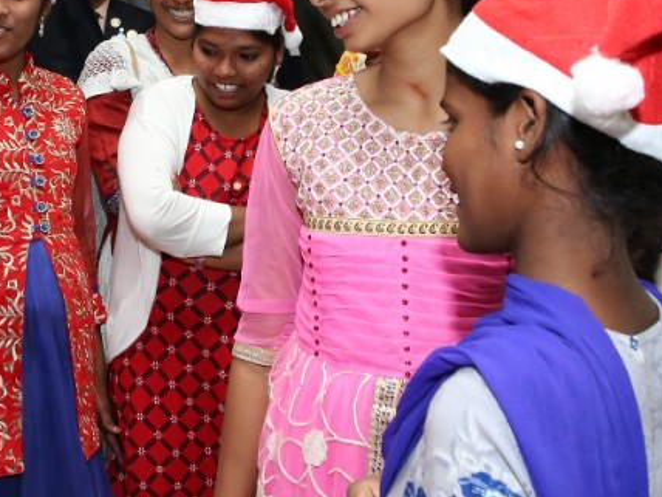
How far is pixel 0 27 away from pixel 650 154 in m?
1.64

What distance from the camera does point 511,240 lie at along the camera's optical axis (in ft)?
3.67

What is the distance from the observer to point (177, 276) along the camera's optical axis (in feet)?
8.29

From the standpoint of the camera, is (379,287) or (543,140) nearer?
(543,140)

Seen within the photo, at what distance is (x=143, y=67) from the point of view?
2.97 m

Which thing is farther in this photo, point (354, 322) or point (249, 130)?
point (249, 130)

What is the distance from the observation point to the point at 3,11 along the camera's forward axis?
7.70 feet

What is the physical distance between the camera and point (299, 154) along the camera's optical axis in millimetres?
1610

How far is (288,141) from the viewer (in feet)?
5.35

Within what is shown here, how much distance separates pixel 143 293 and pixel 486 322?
1.56 meters

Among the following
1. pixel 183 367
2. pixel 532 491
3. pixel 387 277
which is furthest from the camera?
pixel 183 367

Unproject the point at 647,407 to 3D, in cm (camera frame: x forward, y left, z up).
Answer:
(110, -27, -14)

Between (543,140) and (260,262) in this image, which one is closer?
(543,140)

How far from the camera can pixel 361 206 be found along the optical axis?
61.0 inches

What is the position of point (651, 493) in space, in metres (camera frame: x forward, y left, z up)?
(1.11, -0.28, -0.21)

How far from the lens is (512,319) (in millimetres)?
1053

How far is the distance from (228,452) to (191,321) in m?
0.88

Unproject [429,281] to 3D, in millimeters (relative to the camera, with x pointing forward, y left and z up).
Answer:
(1524, -120, -38)

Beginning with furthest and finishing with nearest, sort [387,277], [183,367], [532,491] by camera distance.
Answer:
[183,367]
[387,277]
[532,491]

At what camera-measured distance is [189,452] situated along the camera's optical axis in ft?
8.44

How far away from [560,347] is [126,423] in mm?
1700

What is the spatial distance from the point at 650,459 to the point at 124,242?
165 centimetres

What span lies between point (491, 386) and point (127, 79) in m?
2.11
